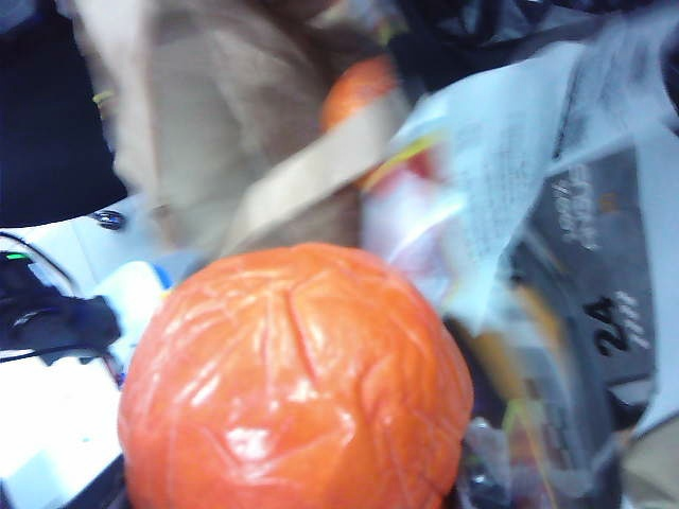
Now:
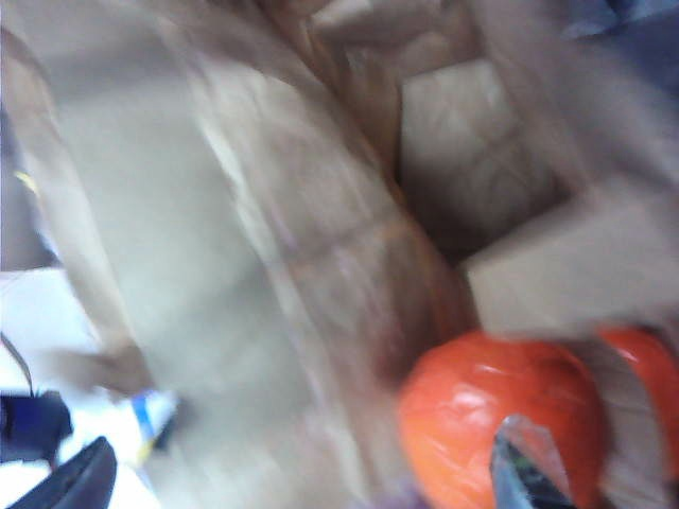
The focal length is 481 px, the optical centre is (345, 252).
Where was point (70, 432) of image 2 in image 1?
[119, 336]
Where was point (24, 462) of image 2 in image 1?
[86, 358]
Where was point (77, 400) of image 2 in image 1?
[126, 309]
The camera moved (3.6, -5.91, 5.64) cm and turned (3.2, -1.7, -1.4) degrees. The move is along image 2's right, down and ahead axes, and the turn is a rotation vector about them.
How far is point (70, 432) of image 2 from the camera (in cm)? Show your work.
In image 1: (119, 336)
Lens distortion: small
Without the rotation = (119, 336) rotated by (-3.2, 1.7, 1.4) degrees = (132, 357)
Parallax in y = 357 - 432 = -75 px
Pixels from centre = 357 - 252 = 105 px
Depth = (focal length · move down - pixels from centre · move ahead) / parallax = (481 · (-5.91) - 105 · 5.64) / (-75) = (-2842.71 - 592.2) / (-75) = -3434.91 / (-75) = 45.8 cm
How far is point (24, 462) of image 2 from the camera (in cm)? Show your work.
In image 1: (86, 358)
Lens distortion: small
Without the rotation = (86, 358) rotated by (-3.2, 1.7, 1.4) degrees = (98, 378)
Parallax in y = 378 - 462 = -84 px
Pixels from centre = 378 - 252 = 126 px
Depth = (focal length · move down - pixels from centre · move ahead) / parallax = (481 · (-5.91) - 126 · 5.64) / (-84) = (-2842.71 - 710.64) / (-84) = -3553.35 / (-84) = 42.3 cm
